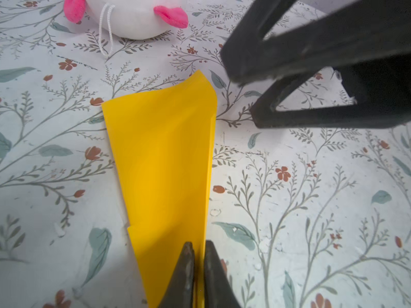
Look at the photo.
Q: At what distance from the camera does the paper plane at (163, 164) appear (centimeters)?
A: 13.2 cm
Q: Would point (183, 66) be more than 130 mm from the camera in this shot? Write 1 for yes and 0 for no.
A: 1
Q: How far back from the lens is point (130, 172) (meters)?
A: 0.126 m
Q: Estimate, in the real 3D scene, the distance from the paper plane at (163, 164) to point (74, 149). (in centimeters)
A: 6.9 cm
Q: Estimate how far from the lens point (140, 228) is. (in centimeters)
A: 11.1 cm
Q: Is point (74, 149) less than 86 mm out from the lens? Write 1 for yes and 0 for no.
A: 0
